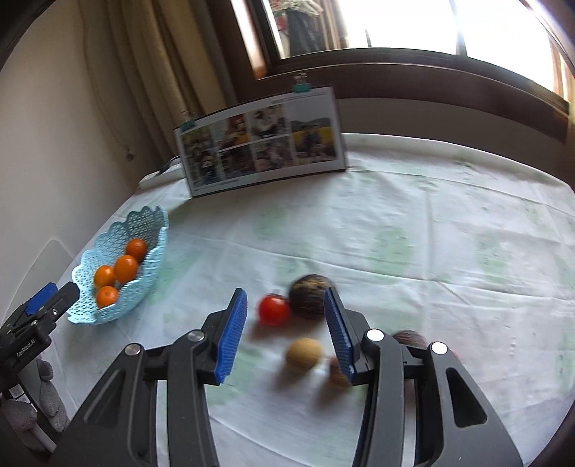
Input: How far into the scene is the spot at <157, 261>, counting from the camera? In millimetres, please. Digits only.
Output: 220
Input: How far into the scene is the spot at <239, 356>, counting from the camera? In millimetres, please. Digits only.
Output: 163
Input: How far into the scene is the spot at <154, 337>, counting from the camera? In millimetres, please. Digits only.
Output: 190
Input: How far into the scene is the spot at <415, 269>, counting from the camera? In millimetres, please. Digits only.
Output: 181
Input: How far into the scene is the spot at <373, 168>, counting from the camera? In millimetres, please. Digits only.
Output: 320
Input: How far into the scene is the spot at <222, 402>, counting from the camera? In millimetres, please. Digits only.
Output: 134
